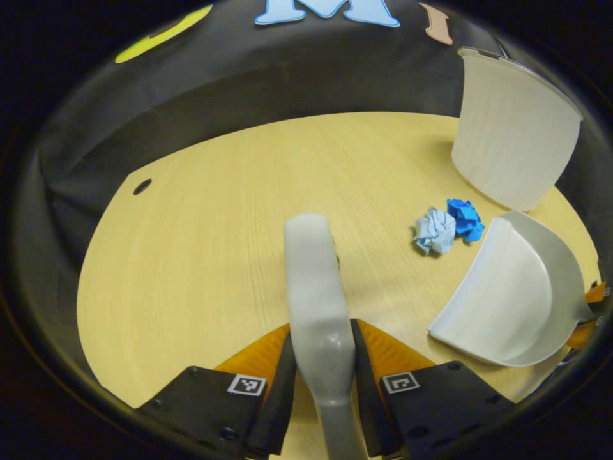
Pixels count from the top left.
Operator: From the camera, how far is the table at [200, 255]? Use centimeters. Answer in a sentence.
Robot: From where the picture was taken, the table at [200, 255] is about 21.6 centimeters away.
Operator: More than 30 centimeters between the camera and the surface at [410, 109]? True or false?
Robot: true
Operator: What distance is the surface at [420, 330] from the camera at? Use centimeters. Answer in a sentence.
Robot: From where the picture was taken, the surface at [420, 330] is about 13.8 centimeters away.
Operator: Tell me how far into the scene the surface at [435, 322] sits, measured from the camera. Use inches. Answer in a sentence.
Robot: The range from the camera to the surface at [435, 322] is 5.5 inches.
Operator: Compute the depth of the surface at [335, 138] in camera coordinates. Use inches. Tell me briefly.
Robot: The depth of the surface at [335, 138] is 14.1 inches.
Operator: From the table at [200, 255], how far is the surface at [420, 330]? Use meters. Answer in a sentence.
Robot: The segment joining the table at [200, 255] and the surface at [420, 330] has a length of 0.245 meters.
